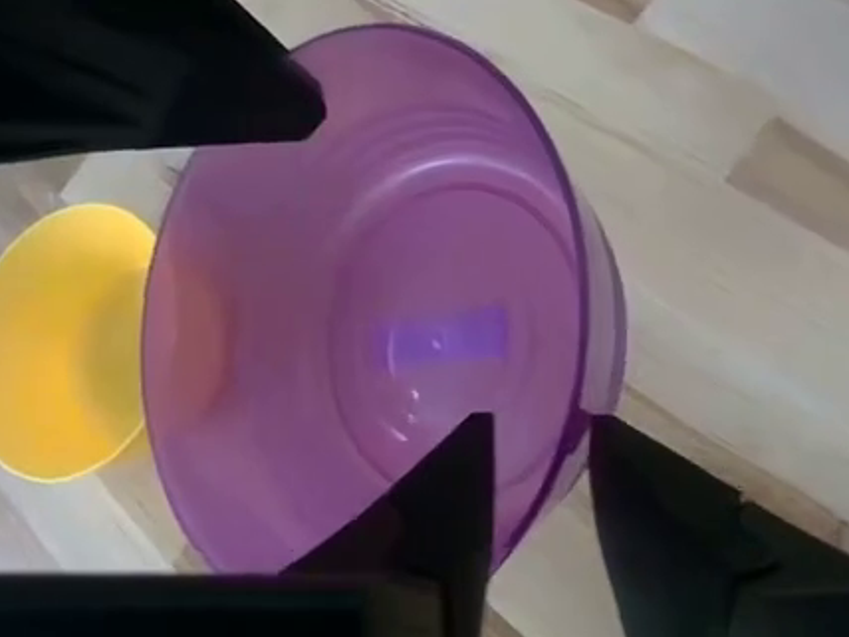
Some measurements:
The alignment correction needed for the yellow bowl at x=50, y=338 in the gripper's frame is 0.23 meters to the left and 0.05 meters down.
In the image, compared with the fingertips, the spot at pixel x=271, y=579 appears lower.
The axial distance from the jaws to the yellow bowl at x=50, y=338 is 0.20 meters.
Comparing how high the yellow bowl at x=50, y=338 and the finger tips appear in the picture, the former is higher.
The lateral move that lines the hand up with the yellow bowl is 0.23 meters to the left.
